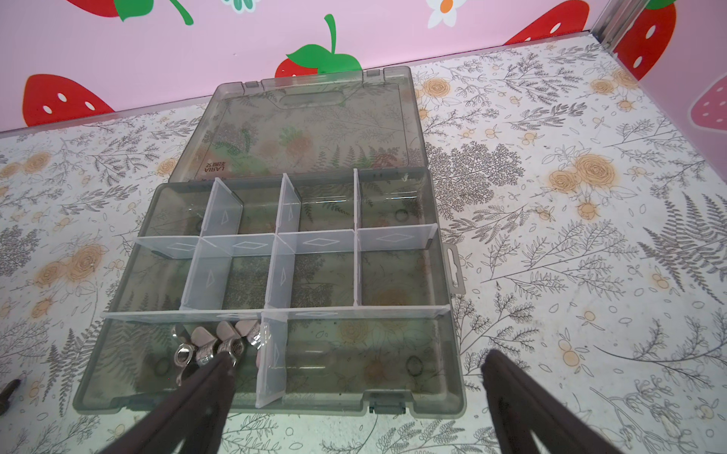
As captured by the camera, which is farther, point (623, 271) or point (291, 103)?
point (291, 103)

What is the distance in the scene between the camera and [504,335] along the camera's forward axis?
0.232m

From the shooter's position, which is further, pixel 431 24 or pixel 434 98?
pixel 431 24

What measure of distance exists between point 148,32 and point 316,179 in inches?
13.18

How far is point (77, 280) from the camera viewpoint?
297 millimetres

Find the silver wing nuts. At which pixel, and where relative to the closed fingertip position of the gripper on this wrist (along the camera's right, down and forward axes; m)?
[206,350], offset (-0.139, 0.060, 0.138)

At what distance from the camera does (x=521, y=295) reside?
0.245m

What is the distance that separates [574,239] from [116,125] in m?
0.649

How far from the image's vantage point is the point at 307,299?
0.262 m

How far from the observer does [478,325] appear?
238 millimetres

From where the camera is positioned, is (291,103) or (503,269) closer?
(503,269)

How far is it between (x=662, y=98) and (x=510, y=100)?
0.777ft

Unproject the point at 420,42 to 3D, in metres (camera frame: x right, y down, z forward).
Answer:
(0.099, -0.272, 0.413)

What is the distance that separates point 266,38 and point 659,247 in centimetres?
53.5

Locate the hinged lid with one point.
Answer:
[315, 118]

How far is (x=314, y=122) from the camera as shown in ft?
1.212

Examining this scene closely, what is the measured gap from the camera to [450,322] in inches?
7.73

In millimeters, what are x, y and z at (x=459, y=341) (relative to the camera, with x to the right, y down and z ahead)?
(92, 103, 234)

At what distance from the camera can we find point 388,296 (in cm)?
25.6
